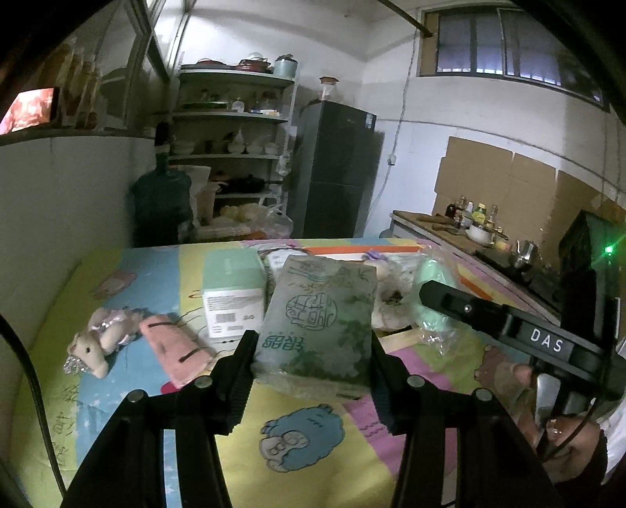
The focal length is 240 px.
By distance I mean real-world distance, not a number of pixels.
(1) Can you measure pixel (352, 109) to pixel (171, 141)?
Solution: Approximately 1.54 metres.
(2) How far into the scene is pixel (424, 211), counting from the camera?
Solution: Close to 1.76 metres.
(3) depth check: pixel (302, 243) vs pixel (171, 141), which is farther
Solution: Pixel (171, 141) lies farther out.
